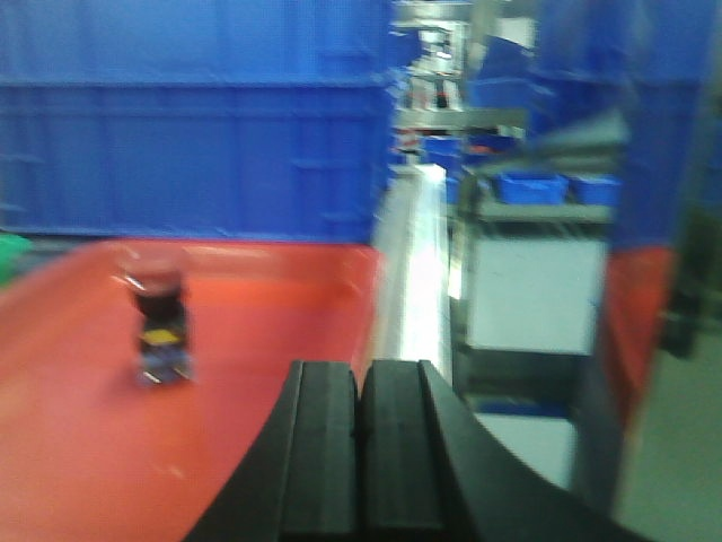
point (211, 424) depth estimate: 291 mm
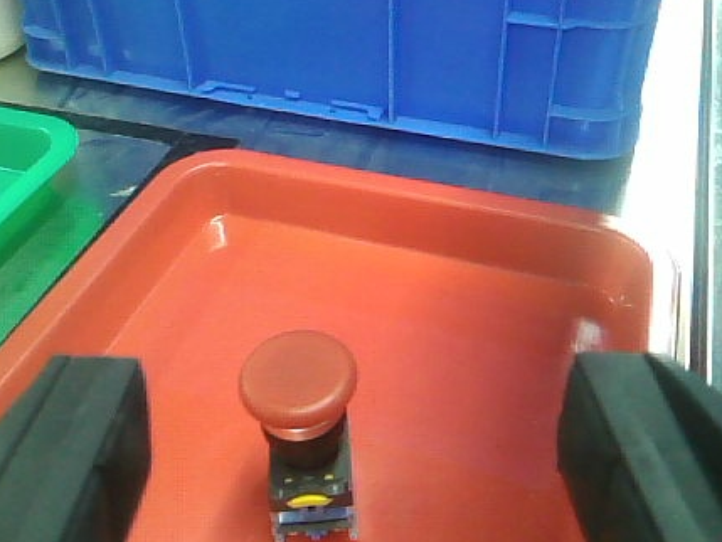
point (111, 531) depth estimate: 98 mm
